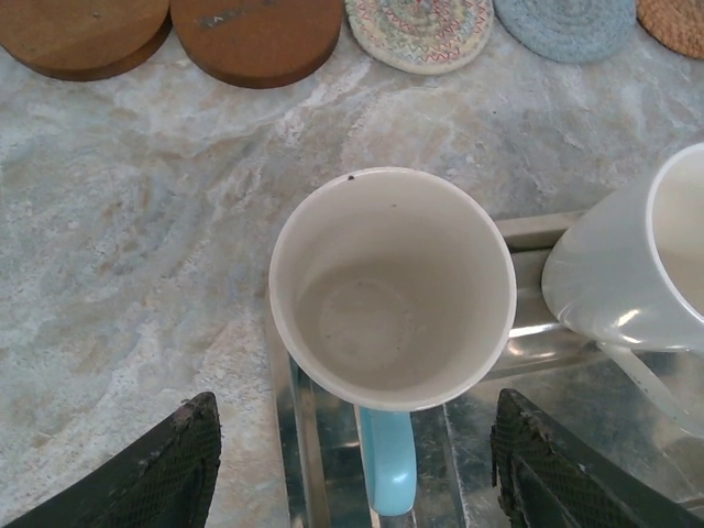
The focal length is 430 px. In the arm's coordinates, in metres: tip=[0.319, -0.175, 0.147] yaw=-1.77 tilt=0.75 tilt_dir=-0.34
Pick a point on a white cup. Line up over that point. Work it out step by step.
White cup: pixel (627, 259)
Where the gripper would land: (340, 405)
Gap right in the picture ≈ 0.114 m
Gap up in the picture ≈ 0.053 m
Picture right, in the arm's axes = (cos(yaw), sin(yaw)) = (cos(-1.77), sin(-1.77)) = (-0.198, -0.980)
Picture up, in the arm's axes = (-sin(yaw), cos(yaw)) = (0.980, -0.198)
Move = gap right · picture right + gap up · picture up = 0.114 · (-0.198, -0.980) + 0.053 · (0.980, -0.198) = (0.029, -0.122) m
Goal = tip + move = (0.319, -0.175) + (0.029, -0.122) = (0.348, -0.297) m
Length of the move = √(0.029² + (-0.122)²) = 0.125 m
Lined up to begin with (within 0.02 m)? 0.125 ≥ 0.02, so no
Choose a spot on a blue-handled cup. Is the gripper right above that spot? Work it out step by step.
Blue-handled cup: pixel (393, 288)
Where the gripper would land: (340, 405)
Gap right in the picture ≈ 0.039 m
Gap up in the picture ≈ 0.058 m
Picture right, in the arm's axes = (cos(yaw), sin(yaw)) = (cos(-1.77), sin(-1.77)) = (-0.198, -0.980)
Picture up, in the arm's axes = (-sin(yaw), cos(yaw)) = (0.980, -0.198)
Move = gap right · picture right + gap up · picture up = 0.039 · (-0.198, -0.980) + 0.058 · (0.980, -0.198) = (0.049, -0.050) m
Goal = tip + move = (0.319, -0.175) + (0.049, -0.050) = (0.368, -0.225) m
Length of the move = √(0.049² + (-0.050)²) = 0.070 m
Lined up (within 0.02 m)? 0.070 ≥ 0.02, so no
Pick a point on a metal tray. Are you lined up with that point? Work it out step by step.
Metal tray: pixel (528, 231)
Where the gripper would land: (340, 405)
Gap right in the picture ≈ 0.120 m
Gap up in the picture ≈ 0.092 m
Picture right, in the arm's axes = (cos(yaw), sin(yaw)) = (cos(-1.77), sin(-1.77)) = (-0.198, -0.980)
Picture up, in the arm's axes = (-sin(yaw), cos(yaw)) = (0.980, -0.198)
Move = gap right · picture right + gap up · picture up = 0.120 · (-0.198, -0.980) + 0.092 · (0.980, -0.198) = (0.066, -0.136) m
Goal = tip + move = (0.319, -0.175) + (0.066, -0.136) = (0.385, -0.311) m
Length of the move = √(0.066² + (-0.136)²) = 0.151 m
Lined up (within 0.02 m)? 0.151 ≥ 0.02, so no
